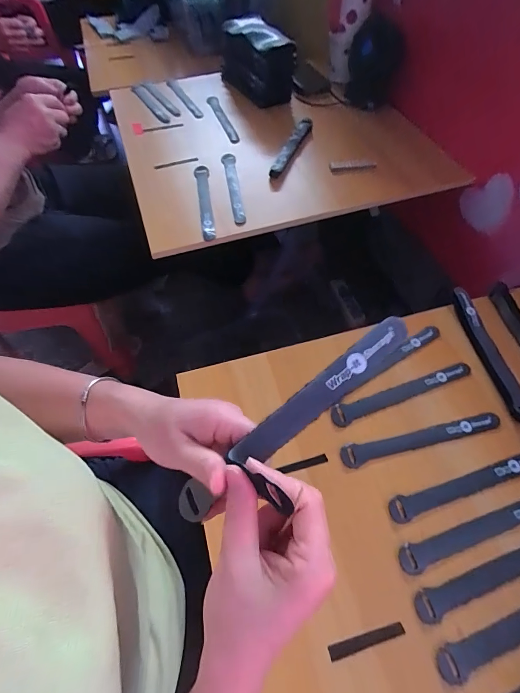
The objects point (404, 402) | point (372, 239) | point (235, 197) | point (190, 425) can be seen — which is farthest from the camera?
point (372, 239)

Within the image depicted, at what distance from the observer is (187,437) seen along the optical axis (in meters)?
0.244

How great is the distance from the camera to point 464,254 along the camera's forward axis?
39.22 inches

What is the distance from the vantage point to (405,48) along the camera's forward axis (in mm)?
863

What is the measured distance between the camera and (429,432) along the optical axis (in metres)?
0.421

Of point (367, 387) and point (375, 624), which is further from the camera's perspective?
point (367, 387)

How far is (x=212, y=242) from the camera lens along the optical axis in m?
0.565

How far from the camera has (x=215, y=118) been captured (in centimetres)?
81.3

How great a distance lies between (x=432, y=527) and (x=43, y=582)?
0.349 meters

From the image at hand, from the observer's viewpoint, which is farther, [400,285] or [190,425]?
[400,285]

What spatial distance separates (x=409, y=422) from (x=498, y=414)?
4.47 inches

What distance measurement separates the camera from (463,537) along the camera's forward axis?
361 millimetres

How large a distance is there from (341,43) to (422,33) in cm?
19.0

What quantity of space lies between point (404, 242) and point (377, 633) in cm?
94.0

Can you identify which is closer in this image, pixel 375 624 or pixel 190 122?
pixel 375 624

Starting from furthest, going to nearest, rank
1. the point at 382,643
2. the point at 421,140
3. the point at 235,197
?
the point at 421,140 → the point at 235,197 → the point at 382,643

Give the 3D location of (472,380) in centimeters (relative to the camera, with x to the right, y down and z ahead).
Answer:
(27.7, 4.4, 45.8)

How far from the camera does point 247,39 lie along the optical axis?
3.005 ft

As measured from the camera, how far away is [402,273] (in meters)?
1.080

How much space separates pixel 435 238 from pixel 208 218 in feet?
2.302

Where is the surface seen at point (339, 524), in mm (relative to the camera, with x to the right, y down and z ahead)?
(84, 189, 373)

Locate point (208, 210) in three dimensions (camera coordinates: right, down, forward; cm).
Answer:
(-8.8, -23.3, 60.2)

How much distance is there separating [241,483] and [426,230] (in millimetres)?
984
